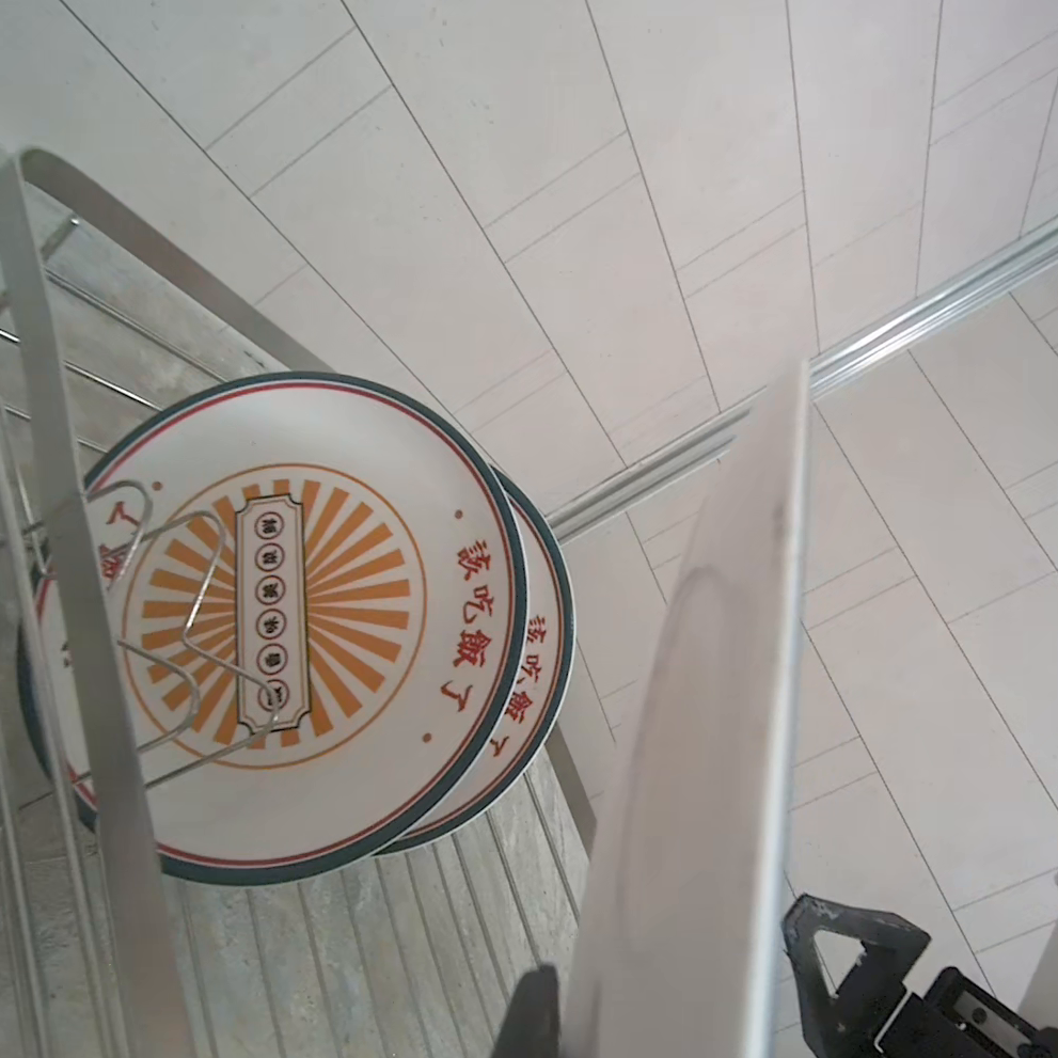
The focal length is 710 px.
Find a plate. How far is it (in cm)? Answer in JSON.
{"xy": [317, 676], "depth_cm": 26.2}
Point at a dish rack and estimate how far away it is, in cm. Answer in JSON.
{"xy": [210, 1037], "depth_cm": 8.0}
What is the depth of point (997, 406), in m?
0.808
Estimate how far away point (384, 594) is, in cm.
27.3
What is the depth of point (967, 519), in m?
0.788
